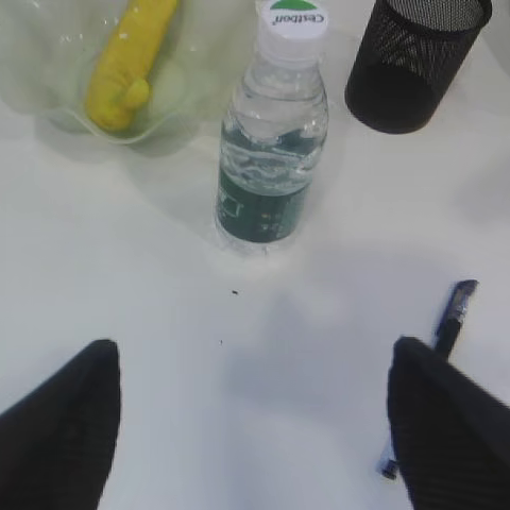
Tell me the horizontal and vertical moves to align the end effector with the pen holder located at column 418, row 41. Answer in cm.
right by 11.7 cm, up by 6.8 cm
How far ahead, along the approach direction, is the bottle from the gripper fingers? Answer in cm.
16.8 cm
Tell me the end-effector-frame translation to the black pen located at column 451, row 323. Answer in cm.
right by 13.5 cm, down by 10.8 cm, forward by 20.8 cm
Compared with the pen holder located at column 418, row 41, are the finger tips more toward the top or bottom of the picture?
bottom
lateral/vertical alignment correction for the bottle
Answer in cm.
right by 1.1 cm, up by 2.8 cm
